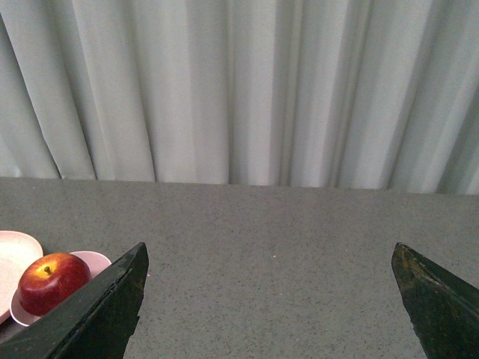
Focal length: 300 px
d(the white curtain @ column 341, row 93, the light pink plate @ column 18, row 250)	66.2 centimeters
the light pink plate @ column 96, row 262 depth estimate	43.8 centimeters
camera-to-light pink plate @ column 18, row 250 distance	49.8 centimeters
